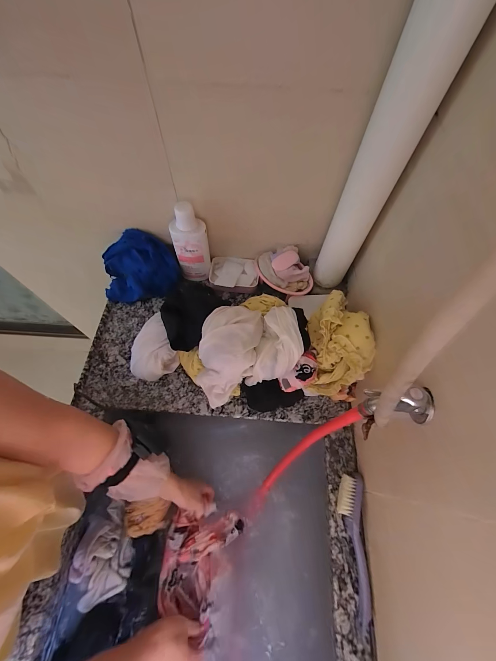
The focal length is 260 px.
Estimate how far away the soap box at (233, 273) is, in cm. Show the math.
Opposite edges: (208, 277), (259, 277)
Physical span across the view ≈ 13.4 cm
Span in pixels = 259 - 208 = 51 px
Depth = focal length × physical span / span in pixels = 260 × 13.4 / 51 = 68.3 cm
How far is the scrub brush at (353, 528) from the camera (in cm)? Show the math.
Opposite edges: (353, 473), (364, 637)
Physical span across the view ≈ 28.4 cm
Span in pixels = √((364 - 353)² + (637 - 473)²) = 164 px
Depth = focal length × physical span / span in pixels = 260 × 28.4 / 164 = 45.0 cm
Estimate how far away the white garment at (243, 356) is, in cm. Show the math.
Opposite edges: (198, 351), (304, 351)
Physical span across the view ≈ 20.6 cm
Span in pixels = 304 - 198 = 106 px
Depth = focal length × physical span / span in pixels = 260 × 20.6 / 106 = 50.5 cm
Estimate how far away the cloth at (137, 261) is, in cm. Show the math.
Opposite edges: (104, 267), (180, 268)
Physical span across the view ≈ 18.6 cm
Span in pixels = √((180 - 104)² + (268 - 267)²) = 76 px
Depth = focal length × physical span / span in pixels = 260 × 18.6 / 76 = 63.6 cm
